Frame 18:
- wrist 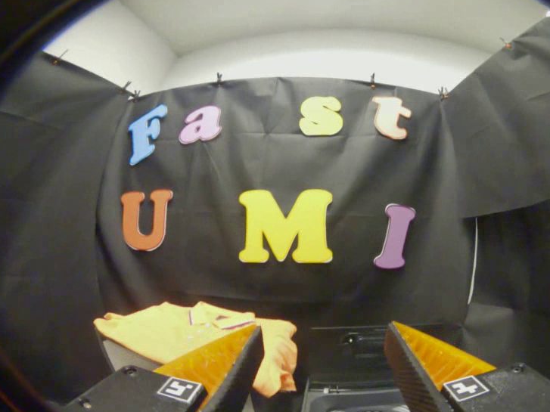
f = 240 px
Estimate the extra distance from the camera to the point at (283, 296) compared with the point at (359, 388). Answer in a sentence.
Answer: Depth-wise, the point at (283, 296) exceeds the point at (359, 388) by 16.2 inches.
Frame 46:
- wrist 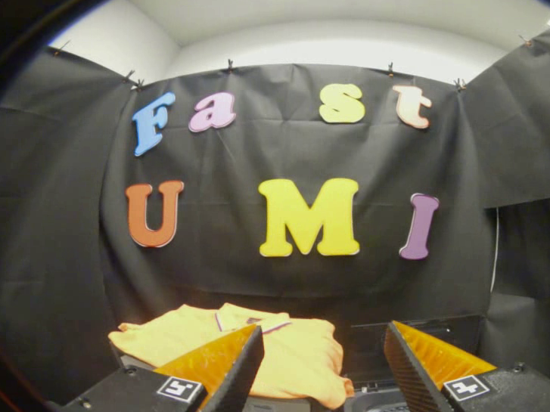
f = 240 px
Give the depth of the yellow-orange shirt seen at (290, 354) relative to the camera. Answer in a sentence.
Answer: Relative to the camera, the yellow-orange shirt seen at (290, 354) sits at a depth of 13.1 inches.
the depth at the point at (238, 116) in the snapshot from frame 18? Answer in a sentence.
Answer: The z-distance from the camera to the point at (238, 116) in the snapshot from frame 18 is 42.0 inches.
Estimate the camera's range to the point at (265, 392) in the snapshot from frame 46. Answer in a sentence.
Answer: Seen from the camera, the point at (265, 392) in the snapshot from frame 46 lies at a depth of 9.2 inches.
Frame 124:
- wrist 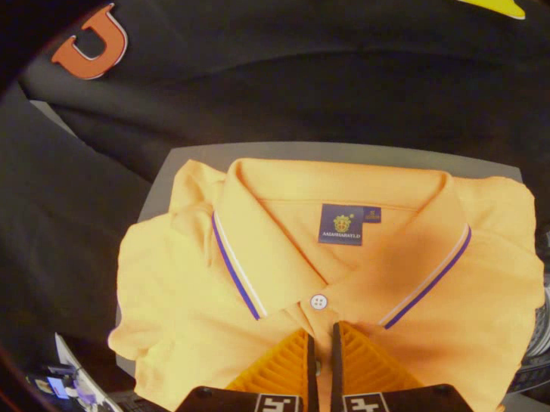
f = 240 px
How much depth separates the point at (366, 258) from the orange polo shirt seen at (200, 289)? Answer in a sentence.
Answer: The offset in depth of the orange polo shirt seen at (200, 289) relative to the point at (366, 258) is 1.1 inches.
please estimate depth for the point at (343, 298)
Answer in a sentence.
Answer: From the viewpoint of this photo, the point at (343, 298) is 5.4 inches away.
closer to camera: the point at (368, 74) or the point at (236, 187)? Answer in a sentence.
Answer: The point at (368, 74) and the point at (236, 187) differ in depth, and the closer of them is the point at (236, 187).
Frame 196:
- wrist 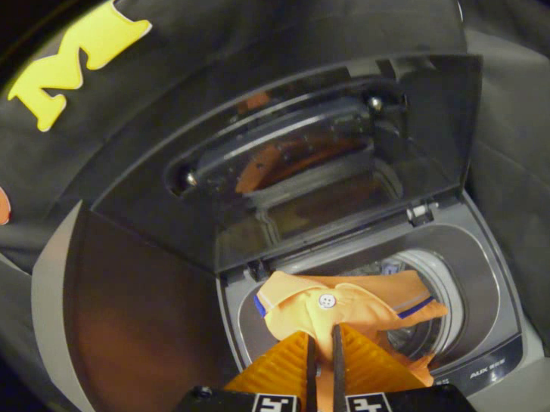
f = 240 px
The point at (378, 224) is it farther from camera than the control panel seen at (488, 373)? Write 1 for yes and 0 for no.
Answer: 1
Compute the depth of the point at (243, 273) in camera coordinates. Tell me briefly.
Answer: The point at (243, 273) sits 12.7 inches from the camera.
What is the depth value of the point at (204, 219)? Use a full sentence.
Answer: The distance between the camera and the point at (204, 219) comes out to 10.2 inches.
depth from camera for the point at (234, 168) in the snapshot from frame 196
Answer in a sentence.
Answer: The distance between the camera and the point at (234, 168) in the snapshot from frame 196 comes out to 8.2 inches.
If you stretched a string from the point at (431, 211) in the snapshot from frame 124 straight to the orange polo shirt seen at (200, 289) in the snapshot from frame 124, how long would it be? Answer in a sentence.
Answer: A string stretched from the point at (431, 211) in the snapshot from frame 124 to the orange polo shirt seen at (200, 289) in the snapshot from frame 124 would measure 7.3 inches.
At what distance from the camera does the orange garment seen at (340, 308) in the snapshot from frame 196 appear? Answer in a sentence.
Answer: The orange garment seen at (340, 308) in the snapshot from frame 196 has a depth from the camera of 5.2 inches.
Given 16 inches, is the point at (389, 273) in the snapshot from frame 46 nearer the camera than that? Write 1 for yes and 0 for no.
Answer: 0
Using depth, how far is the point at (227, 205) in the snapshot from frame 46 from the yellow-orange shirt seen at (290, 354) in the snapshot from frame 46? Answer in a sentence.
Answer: Going straight from the point at (227, 205) in the snapshot from frame 46 to the yellow-orange shirt seen at (290, 354) in the snapshot from frame 46 covers 27.6 inches.
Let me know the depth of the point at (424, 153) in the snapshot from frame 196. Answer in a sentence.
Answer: Seen from the camera, the point at (424, 153) in the snapshot from frame 196 lies at a depth of 8.3 inches.
